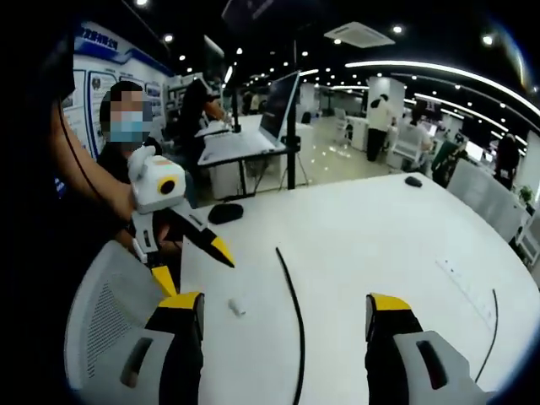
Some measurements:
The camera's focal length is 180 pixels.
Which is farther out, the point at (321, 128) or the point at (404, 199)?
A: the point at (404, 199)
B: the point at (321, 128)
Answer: B
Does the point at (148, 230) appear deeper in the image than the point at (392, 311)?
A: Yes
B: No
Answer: A
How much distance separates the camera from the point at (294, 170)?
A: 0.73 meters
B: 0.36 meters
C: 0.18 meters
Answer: A
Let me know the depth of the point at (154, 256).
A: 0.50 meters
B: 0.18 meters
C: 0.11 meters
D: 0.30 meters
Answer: B
